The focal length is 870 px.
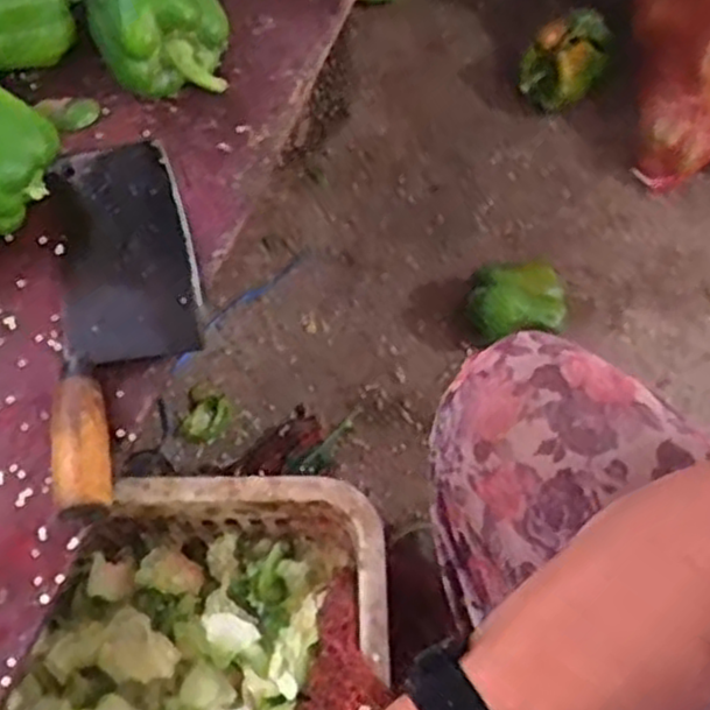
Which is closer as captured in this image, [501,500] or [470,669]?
[470,669]

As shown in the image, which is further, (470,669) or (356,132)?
(356,132)

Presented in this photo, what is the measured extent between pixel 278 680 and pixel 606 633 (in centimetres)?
30.2

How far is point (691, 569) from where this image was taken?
305 mm

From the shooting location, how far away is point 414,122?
1.098m

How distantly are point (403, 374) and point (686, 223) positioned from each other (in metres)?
0.385

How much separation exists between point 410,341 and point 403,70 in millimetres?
421

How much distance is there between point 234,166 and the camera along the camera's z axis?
63.8 cm

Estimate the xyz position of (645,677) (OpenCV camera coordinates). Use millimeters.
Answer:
(103, 115, 307)

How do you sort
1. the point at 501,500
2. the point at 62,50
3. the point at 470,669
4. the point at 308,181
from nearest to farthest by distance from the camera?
1. the point at 470,669
2. the point at 501,500
3. the point at 62,50
4. the point at 308,181

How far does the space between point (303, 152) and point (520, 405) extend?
72.9cm

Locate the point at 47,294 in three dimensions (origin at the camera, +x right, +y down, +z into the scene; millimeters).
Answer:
(-207, -41, 585)

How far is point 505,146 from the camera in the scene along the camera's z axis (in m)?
1.054

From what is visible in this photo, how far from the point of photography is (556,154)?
40.92 inches

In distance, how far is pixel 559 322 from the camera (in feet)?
2.799

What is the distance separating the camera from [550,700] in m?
0.307

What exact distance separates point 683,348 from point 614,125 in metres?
0.284

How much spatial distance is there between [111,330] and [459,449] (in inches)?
10.78

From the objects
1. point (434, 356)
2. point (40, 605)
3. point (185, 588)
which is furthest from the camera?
point (434, 356)

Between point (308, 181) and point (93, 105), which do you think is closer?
point (93, 105)

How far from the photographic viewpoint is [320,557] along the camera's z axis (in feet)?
1.986

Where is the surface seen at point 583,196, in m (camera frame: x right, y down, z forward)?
(0.269, -0.186, 1.019)

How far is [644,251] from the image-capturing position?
3.215 ft
